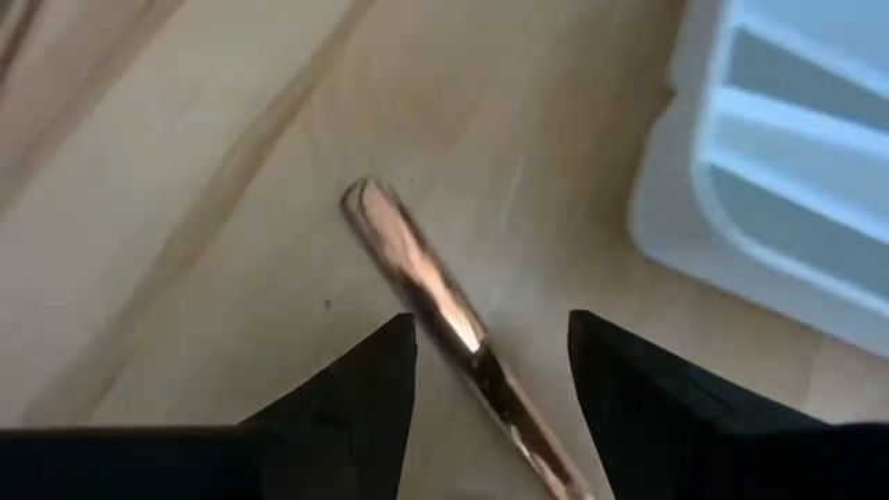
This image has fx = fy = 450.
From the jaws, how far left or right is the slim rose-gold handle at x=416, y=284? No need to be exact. About 2 centimeters left.
